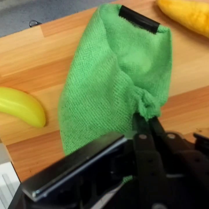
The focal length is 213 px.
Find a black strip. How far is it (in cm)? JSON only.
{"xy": [138, 18], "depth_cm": 23.8}
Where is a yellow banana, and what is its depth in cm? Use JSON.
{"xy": [9, 104], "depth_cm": 26.4}
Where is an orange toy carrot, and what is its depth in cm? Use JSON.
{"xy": [207, 20], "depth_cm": 23.4}
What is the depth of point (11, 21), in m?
0.791
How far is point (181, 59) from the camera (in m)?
0.275
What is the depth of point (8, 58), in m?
0.274
